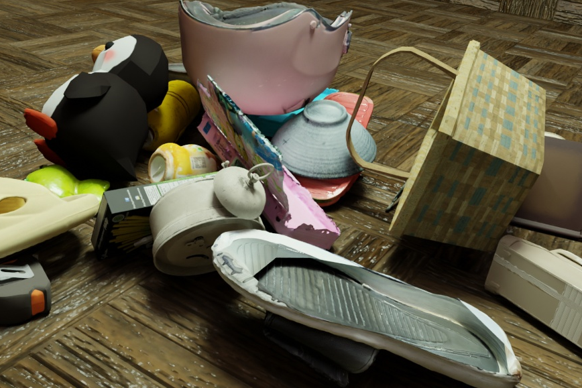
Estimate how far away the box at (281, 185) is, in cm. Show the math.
Endpoints: (197, 83), (327, 248)
Real size ≈ 23.5 cm
Size in pixels = sqrt((327 - 197)^2 + (248 - 83)^2) = 210 px
Focal length ≈ 620 px
Depth = focal length * real size / size in pixels = 620 * 23.5 / 210 = 69.4 cm
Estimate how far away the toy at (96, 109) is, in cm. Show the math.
Endpoints: (119, 37), (119, 183)
Real size ≈ 17.8 cm
Size in pixels = 183 - 37 = 146 px
Depth = focal length * real size / size in pixels = 620 * 17.8 / 146 = 75.6 cm
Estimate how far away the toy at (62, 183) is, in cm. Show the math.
Endpoints: (30, 172), (102, 196)
Real size ≈ 8.5 cm
Size in pixels = sqrt((102 - 30)^2 + (196 - 172)^2) = 76 px
Depth = focal length * real size / size in pixels = 620 * 8.5 / 76 = 69.3 cm
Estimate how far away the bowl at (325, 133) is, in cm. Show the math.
Endpoints: (292, 173), (357, 121)
Real size ≈ 10.5 cm
Size in pixels = sqrt((357 - 292)^2 + (173 - 121)^2) = 83 px
Depth = focal length * real size / size in pixels = 620 * 10.5 / 83 = 78.4 cm
